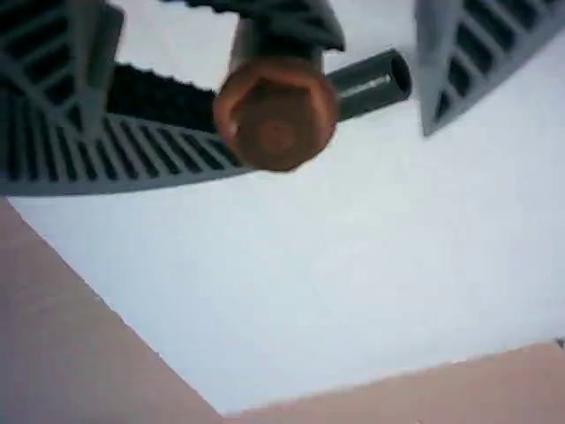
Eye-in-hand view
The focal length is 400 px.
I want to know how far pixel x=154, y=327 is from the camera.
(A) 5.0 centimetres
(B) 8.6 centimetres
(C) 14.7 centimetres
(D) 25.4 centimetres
D
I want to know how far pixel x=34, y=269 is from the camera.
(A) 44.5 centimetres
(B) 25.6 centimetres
B
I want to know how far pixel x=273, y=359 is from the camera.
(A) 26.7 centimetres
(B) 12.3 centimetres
A
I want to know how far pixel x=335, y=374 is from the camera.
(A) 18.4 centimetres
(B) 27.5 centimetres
B
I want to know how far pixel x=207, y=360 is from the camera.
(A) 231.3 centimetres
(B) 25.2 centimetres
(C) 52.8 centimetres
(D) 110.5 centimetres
B
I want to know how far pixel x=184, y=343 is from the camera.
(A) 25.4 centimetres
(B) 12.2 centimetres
A
